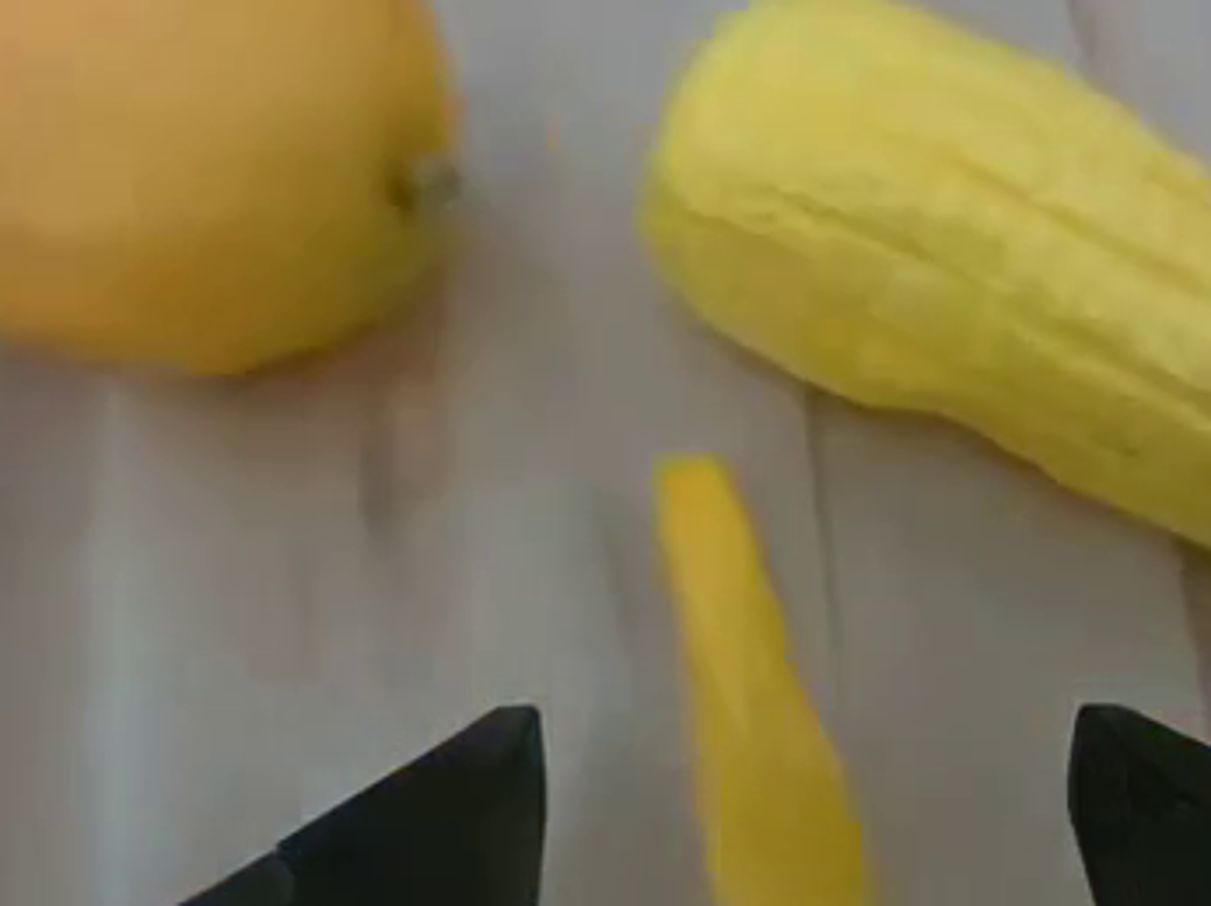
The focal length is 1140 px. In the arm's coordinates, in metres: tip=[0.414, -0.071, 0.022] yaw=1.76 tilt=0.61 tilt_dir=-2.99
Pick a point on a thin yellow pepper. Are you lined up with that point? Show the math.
Thin yellow pepper: at (768, 757)
Going straight down, the gripper lands at: (795, 776)
Gap right in the image ≈ -0.003 m
Gap up in the image ≈ 0.002 m
Image right, in the arm's axes = (cos(yaw), sin(yaw)) = (cos(1.76), sin(1.76)) = (-0.188, 0.982)
Image up, in the arm's axes = (-sin(yaw), cos(yaw)) = (-0.982, -0.188)
Move = gap right × image right + gap up × image up = -0.003 × (-0.188, 0.982) + 0.002 × (-0.982, -0.188) = (-0.001, -0.003) m
Target = tip + move = (0.414, -0.071) + (-0.001, -0.003) = (0.413, -0.074) m
Distance to move = √((-0.001)² + (-0.003)²) = 0.003 m
Lined up (within 0.02 m)? 0.003 < 0.02, so yes
